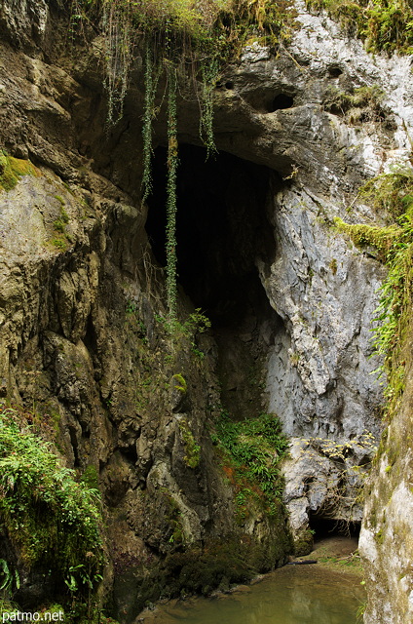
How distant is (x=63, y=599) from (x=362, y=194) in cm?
843

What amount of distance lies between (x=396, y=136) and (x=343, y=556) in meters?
8.70

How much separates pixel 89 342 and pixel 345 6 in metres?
9.24

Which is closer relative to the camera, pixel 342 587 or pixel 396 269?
pixel 396 269

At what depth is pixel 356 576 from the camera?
7.92 metres

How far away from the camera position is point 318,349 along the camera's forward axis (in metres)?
9.56

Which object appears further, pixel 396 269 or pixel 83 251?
pixel 83 251

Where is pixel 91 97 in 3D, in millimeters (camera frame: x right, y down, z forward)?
(-2288, -4258, 8656)

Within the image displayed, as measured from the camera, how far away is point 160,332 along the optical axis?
9539 mm

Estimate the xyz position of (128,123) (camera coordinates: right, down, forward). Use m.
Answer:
(-1.70, -4.09, 9.48)

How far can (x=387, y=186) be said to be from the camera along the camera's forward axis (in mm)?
8688

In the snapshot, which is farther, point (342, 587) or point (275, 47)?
point (275, 47)

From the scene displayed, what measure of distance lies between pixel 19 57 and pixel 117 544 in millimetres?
8224

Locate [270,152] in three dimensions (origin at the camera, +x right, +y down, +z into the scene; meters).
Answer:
(1.44, -3.60, 9.86)

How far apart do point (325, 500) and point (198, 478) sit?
3.34 metres

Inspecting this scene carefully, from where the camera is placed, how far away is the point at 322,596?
712 centimetres

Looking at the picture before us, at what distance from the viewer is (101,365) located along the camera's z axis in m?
7.95

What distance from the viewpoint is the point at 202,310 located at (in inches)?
525

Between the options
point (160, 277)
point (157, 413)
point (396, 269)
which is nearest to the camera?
point (396, 269)

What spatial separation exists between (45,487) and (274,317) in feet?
29.3

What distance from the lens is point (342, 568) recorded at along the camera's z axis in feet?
27.3

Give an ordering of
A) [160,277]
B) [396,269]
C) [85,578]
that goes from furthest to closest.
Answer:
[160,277] > [396,269] > [85,578]

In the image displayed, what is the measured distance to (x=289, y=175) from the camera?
9945mm
